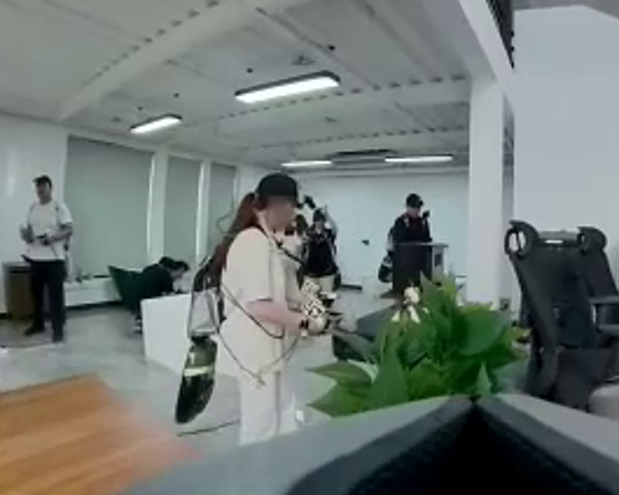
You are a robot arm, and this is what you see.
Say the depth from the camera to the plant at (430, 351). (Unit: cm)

around 39 cm

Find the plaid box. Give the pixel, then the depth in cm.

not visible

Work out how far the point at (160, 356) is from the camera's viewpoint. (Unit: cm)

around 391 cm

